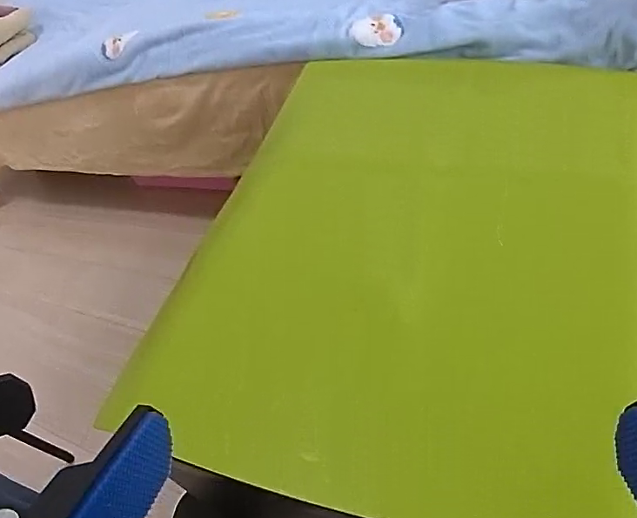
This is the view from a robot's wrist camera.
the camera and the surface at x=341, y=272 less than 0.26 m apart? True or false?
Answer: false
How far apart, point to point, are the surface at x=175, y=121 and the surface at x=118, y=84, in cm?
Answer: 14.3 cm
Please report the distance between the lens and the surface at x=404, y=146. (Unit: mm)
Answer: 567 mm
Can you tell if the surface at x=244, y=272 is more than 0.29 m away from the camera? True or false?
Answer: true
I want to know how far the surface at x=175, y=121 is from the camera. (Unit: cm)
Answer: 97.6 cm
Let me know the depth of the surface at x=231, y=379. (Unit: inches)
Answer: 16.3 in
